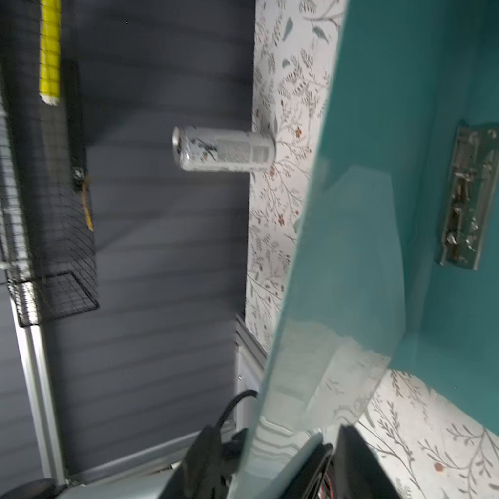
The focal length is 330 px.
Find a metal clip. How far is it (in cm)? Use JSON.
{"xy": [473, 194], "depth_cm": 24.7}
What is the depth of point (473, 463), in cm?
27.0
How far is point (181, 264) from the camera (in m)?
0.647
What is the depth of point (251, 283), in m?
0.650
